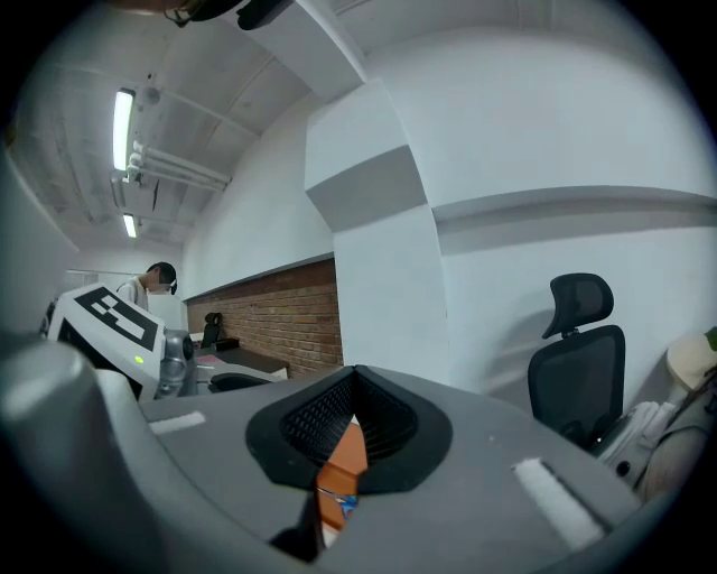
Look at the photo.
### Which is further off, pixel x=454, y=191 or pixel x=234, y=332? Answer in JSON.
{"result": "pixel x=234, y=332"}

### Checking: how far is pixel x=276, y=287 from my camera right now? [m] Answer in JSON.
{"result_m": 1.18}

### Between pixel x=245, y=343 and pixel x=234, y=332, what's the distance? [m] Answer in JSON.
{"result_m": 0.29}

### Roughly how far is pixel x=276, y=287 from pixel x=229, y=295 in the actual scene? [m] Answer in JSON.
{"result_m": 0.97}

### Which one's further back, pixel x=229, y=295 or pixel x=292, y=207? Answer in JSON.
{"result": "pixel x=229, y=295"}

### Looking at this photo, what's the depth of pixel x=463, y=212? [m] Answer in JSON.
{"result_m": 0.56}

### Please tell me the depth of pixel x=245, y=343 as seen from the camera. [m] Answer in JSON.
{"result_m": 1.43}

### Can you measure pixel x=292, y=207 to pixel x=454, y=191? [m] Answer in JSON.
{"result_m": 0.85}

